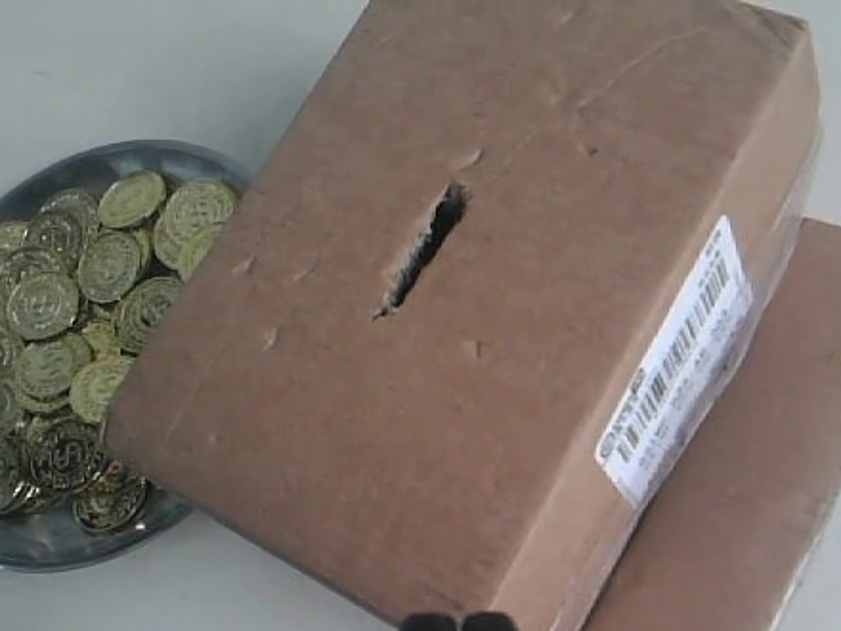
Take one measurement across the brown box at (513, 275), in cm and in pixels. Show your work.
Physical size: about 15.2 cm
Endpoints: (281, 144), (710, 386)
Apparent size = sqrt((710 - 281)^2 + (386 - 144)^2) = 493 px
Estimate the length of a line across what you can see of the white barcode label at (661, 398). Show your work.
Physical size: about 7.6 cm
Endpoints: (616, 483), (739, 252)
Apparent size = sqrt((739 - 616)^2 + (483 - 252)^2) = 262 px
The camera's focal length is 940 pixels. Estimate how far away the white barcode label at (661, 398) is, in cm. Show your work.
Distance = focal length * physical size / apparent size = 940 * 7.6 / 262 = 27.3 cm
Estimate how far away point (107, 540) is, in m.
0.385
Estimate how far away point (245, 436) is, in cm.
26.1
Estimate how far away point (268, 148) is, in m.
0.444
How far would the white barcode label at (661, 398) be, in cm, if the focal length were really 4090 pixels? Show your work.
Distance = focal length * physical size / apparent size = 4090 * 7.6 / 262 = 118.6 cm
